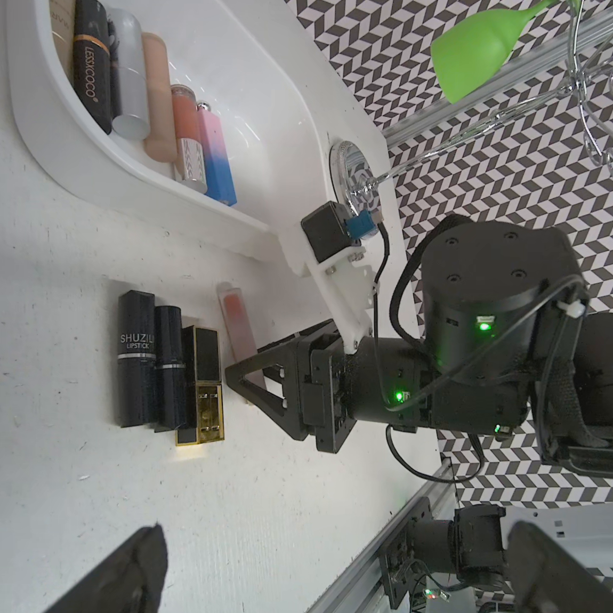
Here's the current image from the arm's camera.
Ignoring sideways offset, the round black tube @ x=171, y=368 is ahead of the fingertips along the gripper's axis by 13.8 centimeters.
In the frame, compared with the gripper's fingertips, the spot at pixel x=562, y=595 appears lower.
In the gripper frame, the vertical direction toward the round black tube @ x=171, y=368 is down.
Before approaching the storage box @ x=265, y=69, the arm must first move 4.9 centimeters to the left and 14.1 centimeters up.
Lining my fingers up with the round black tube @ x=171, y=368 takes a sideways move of 9.8 centimeters to the left.
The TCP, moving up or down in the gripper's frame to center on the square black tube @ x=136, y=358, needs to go 2.7 centimeters down.
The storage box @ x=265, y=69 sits 32.6 centimeters from the camera.
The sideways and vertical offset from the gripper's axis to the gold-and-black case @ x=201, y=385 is 8.3 centimeters to the left and 5.8 centimeters down.
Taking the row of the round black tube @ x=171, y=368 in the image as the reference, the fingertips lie below it.
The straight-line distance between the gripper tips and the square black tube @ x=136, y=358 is 17.3 centimeters.
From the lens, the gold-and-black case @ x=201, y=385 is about 25.1 centimeters away.
